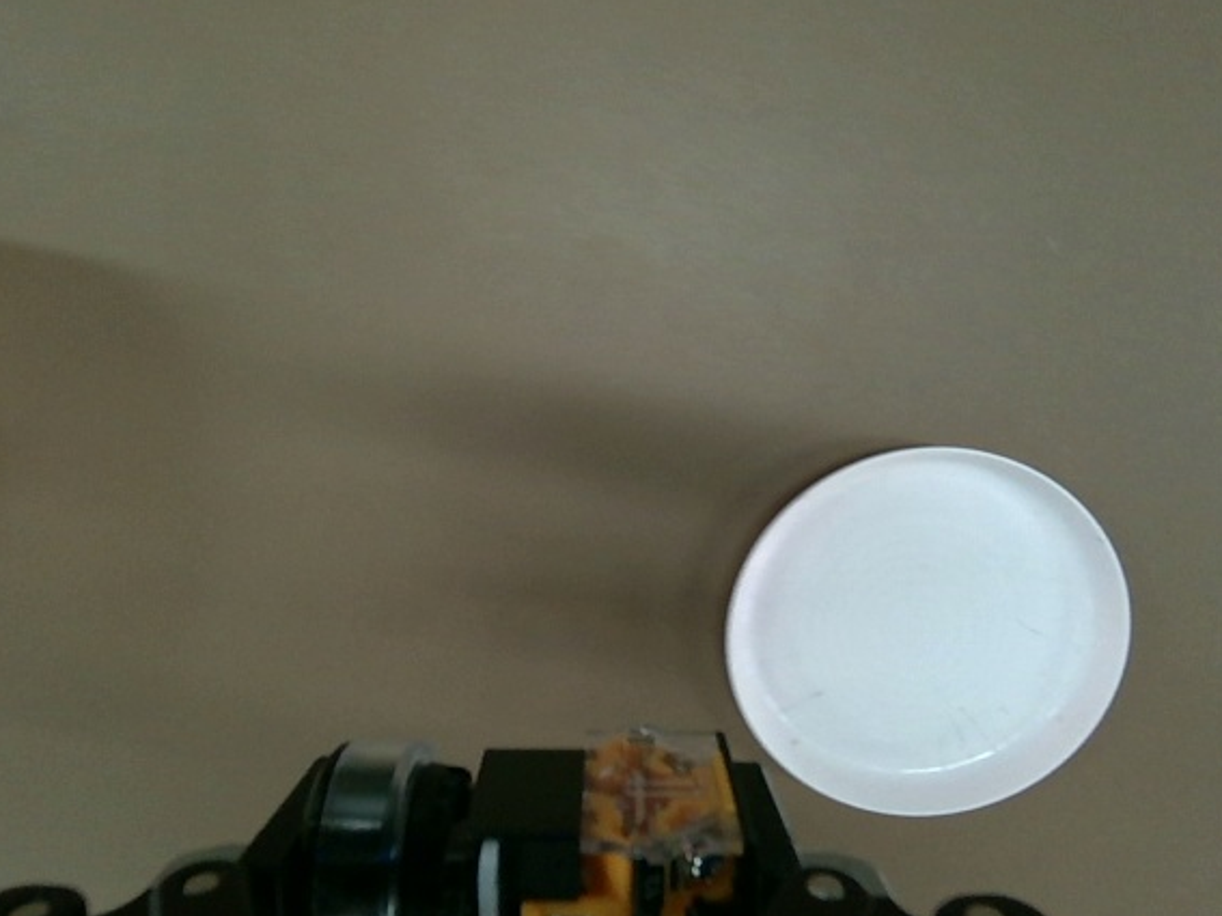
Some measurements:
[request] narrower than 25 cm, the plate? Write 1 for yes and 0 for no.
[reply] 1
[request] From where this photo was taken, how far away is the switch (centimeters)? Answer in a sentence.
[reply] The camera is 11.7 cm from the switch.
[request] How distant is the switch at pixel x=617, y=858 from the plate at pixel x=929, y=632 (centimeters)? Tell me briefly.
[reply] About 33.0 cm, straight-line.
